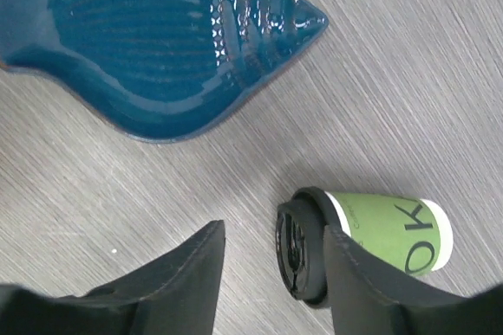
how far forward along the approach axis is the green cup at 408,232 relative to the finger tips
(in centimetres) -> 5.5 cm.
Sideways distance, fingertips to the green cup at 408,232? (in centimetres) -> 9.7 cm right.
